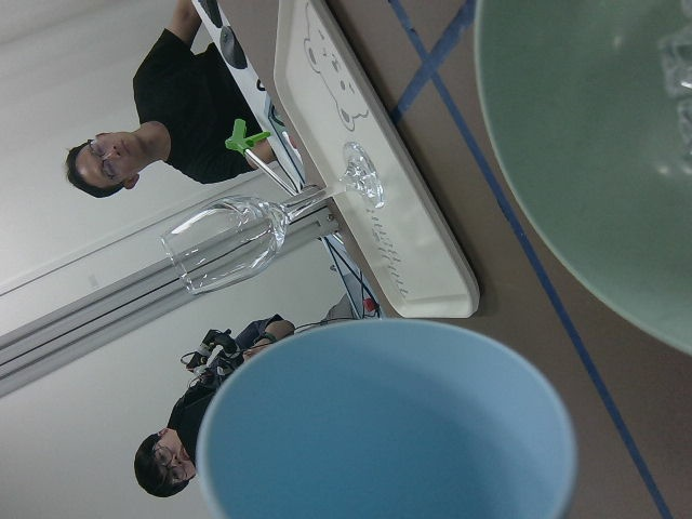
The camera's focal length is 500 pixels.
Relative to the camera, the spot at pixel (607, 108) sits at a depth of 17.1 centimetres.
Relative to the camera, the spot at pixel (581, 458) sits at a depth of 36.8 centimetres.
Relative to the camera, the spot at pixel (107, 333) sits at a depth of 60.3 centimetres.
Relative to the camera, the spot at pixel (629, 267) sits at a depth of 17.0 centimetres.
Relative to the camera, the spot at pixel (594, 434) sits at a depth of 33.5 centimetres.
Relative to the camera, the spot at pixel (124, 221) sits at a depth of 245.1 centimetres.
